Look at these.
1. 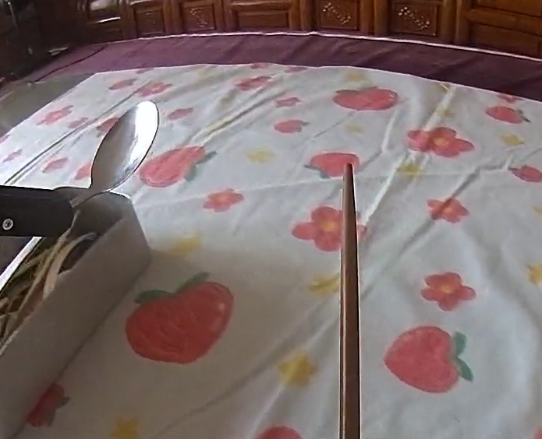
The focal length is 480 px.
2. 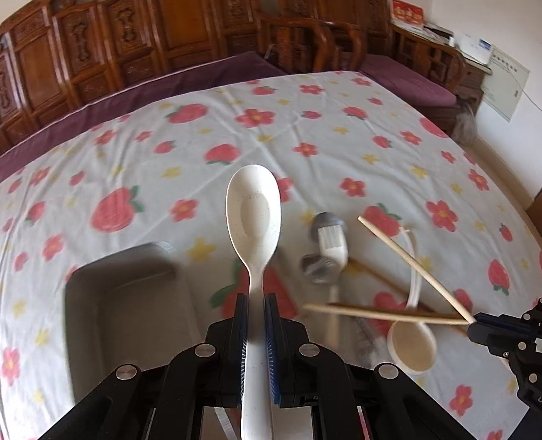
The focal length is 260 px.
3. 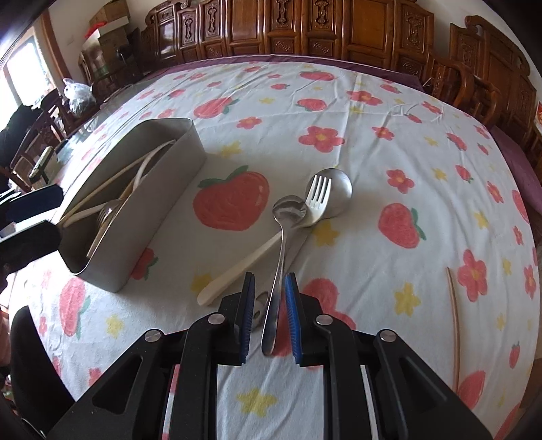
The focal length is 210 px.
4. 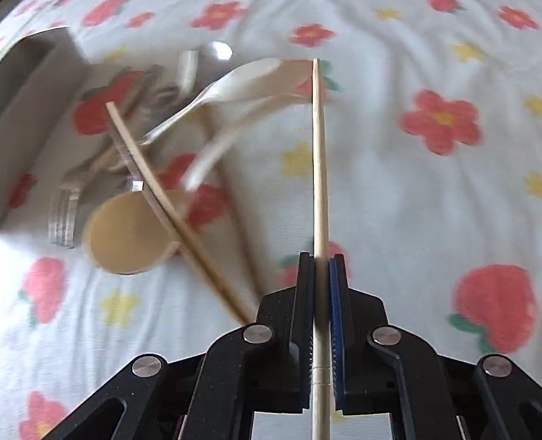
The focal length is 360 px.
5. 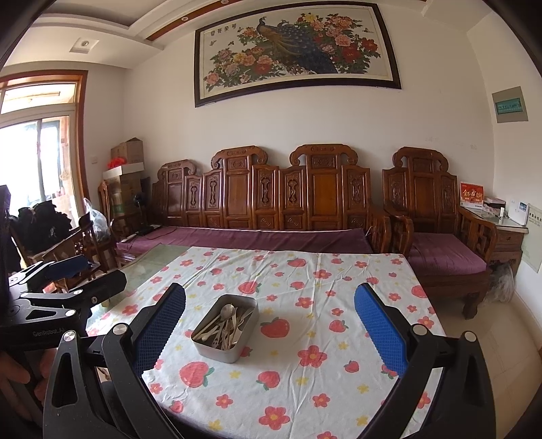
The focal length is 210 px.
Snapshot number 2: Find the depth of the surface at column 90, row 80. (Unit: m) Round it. 0.80
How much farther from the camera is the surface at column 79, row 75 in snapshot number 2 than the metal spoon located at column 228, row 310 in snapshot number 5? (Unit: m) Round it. 0.19
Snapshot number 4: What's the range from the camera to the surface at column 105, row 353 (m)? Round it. 0.18
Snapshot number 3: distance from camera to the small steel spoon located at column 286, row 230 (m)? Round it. 0.17
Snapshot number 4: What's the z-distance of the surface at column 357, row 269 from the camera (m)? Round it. 0.18
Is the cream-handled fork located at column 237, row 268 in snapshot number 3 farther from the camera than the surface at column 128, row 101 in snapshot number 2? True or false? false
